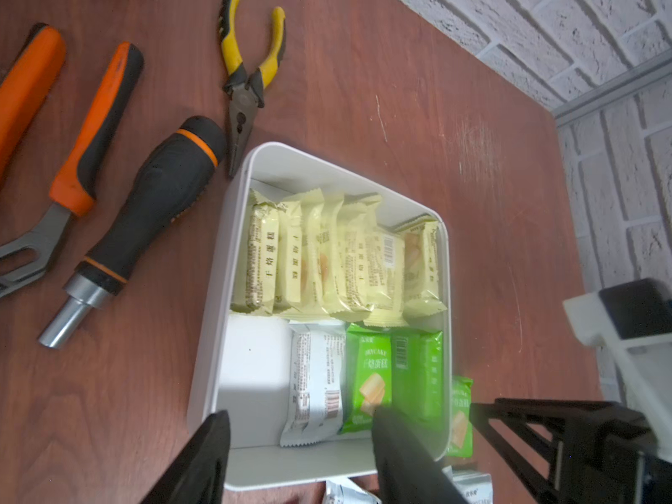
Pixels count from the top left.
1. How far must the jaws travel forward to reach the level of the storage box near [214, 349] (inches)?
2.0 inches
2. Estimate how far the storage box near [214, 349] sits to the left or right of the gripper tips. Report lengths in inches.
left 1.9 inches
